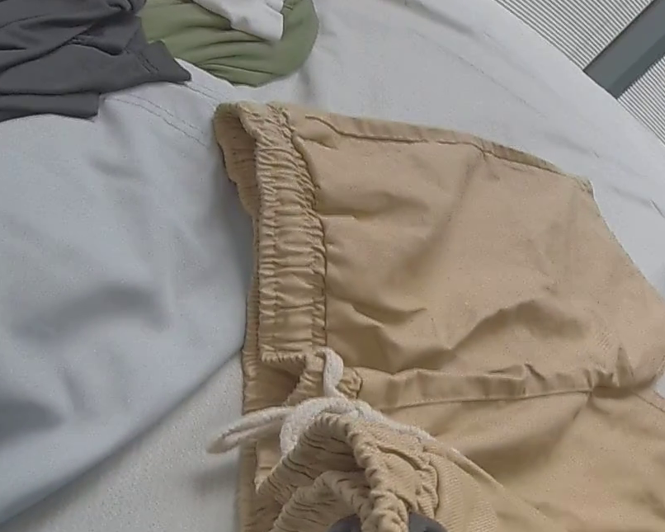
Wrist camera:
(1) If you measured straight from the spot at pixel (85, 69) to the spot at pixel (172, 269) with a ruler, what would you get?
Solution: 0.113 m
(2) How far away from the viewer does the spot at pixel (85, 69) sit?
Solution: 0.185 m
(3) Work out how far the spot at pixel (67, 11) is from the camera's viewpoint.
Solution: 0.196 m
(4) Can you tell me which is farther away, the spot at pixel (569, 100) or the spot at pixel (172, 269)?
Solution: The spot at pixel (569, 100)
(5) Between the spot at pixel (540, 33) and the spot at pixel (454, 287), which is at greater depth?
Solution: The spot at pixel (540, 33)
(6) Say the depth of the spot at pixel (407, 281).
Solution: 0.216 m
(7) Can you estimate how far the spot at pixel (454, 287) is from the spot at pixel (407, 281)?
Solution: 0.041 m
